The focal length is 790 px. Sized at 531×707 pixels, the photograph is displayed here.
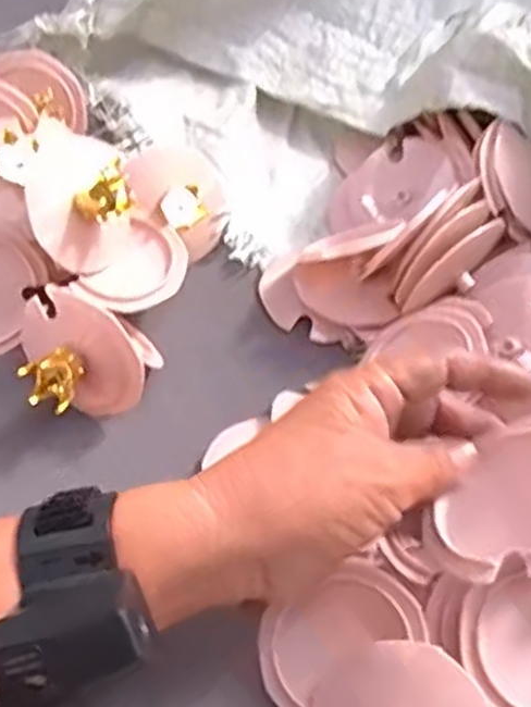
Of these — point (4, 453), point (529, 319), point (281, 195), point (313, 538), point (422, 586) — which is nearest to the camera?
point (313, 538)

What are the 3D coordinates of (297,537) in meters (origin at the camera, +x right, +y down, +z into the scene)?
(0.011, 0.067, 0.288)

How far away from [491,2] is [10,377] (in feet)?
1.413

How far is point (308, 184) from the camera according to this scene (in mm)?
569

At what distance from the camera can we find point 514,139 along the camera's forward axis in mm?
482

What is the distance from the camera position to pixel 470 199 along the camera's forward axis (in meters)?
0.450

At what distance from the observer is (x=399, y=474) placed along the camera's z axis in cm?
29.9

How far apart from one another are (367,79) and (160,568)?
0.434 m

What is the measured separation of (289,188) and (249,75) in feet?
0.357

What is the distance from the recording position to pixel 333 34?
2.017 feet

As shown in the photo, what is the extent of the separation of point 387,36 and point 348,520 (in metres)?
0.444

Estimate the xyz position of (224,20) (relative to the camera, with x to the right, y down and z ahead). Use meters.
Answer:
(-0.032, -0.254, 0.608)

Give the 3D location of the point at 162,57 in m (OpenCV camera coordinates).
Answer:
(-0.079, -0.226, 0.605)

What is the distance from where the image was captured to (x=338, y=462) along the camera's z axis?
0.294 meters

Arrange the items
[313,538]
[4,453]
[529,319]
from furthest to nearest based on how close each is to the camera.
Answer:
1. [529,319]
2. [4,453]
3. [313,538]

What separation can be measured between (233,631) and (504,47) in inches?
14.32

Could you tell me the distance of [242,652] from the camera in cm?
35.9

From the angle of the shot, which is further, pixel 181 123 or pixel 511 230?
pixel 181 123

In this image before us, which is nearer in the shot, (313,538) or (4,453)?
(313,538)

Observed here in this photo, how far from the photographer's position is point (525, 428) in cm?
32.8

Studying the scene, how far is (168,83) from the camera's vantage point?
0.610 metres

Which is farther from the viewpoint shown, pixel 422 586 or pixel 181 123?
pixel 181 123

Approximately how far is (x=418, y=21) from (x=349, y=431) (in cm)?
42.6
